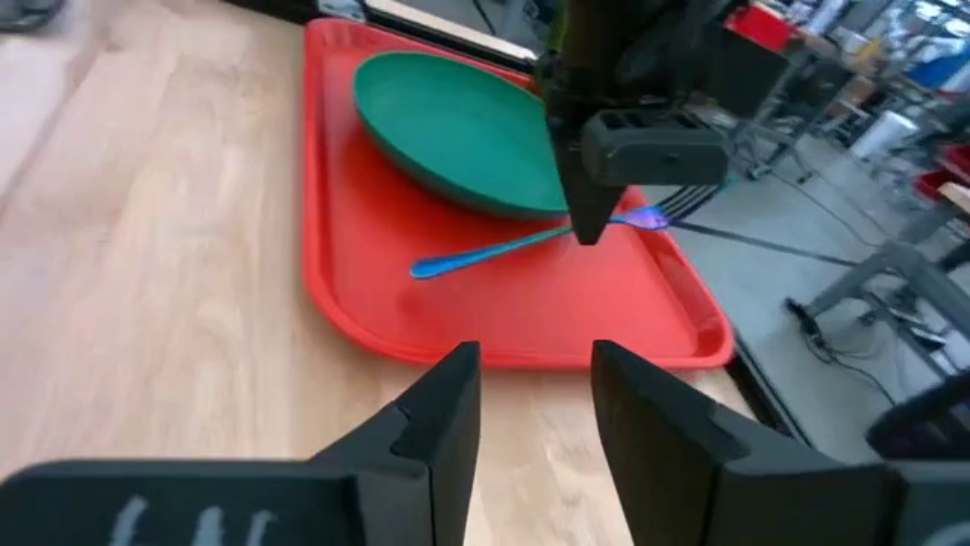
(1) What forward advance puts the fingertips level with the plate near (453, 129)? (Unit: cm)
Solution: 41.1 cm
(2) Looking at this frame, should the TCP go left to align with the plate near (453, 129)? Reply YES or NO.
Solution: YES
(3) From the camera's perspective on the wrist, up or down to point at the plate near (453, 129)?
Solution: up
